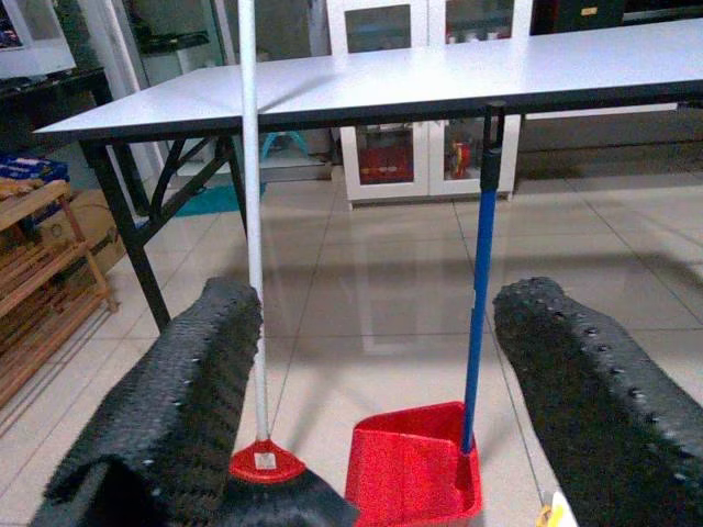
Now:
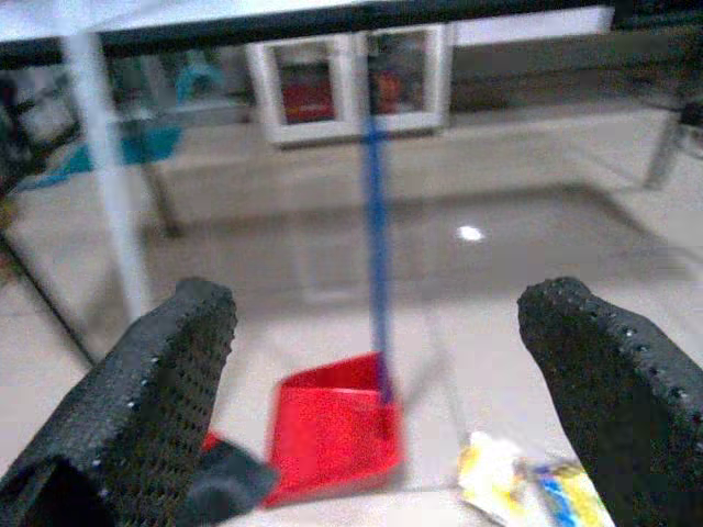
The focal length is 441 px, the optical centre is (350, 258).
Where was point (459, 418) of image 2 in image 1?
[537, 477]
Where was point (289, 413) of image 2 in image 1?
[367, 454]
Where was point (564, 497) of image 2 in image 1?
out of view
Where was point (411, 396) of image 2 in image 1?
[487, 450]
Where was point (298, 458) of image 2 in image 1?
[375, 499]
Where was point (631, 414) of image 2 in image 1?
on the gripper
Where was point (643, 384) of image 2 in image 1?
on the gripper
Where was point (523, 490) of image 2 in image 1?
out of view
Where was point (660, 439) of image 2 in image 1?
on the gripper
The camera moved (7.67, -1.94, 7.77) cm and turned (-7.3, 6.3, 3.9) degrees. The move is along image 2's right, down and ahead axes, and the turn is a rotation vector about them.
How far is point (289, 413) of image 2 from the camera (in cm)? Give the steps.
Same point in image 1: (367, 454)
Lens distortion: small
Without the rotation = (367, 454) rotated by (7.3, -6.3, -3.9) degrees = (330, 390)
Shift in x = 330 - 289 = 41 px
Pixels from centre = 330 - 350 = -20 px
Depth = (focal length · move right - pixels from centre · move ahead) / shift = (441 · 7.67 - (-20) · 7.77) / 41 = (3382.47 - (-155.4)) / 41 = 3537.87 / 41 = 86.3 cm
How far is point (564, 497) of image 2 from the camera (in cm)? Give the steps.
Same point in image 1: out of view, so can't triangulate
Estimated depth ≈ 69.6 cm
